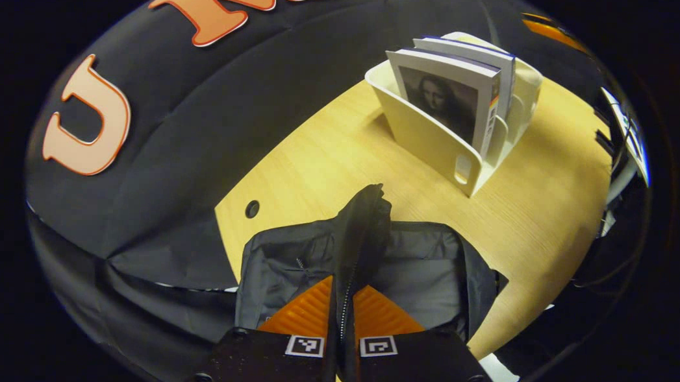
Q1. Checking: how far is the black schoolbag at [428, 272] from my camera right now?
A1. Approximately 27.1 centimetres

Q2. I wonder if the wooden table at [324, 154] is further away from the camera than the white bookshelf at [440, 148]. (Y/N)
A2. Y

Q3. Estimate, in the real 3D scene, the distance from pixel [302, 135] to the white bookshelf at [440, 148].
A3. Approximately 41.7 centimetres

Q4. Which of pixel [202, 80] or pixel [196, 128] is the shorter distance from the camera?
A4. Pixel [202, 80]

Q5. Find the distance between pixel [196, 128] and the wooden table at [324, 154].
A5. Approximately 34.5 centimetres

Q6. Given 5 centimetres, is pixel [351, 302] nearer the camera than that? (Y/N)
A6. N

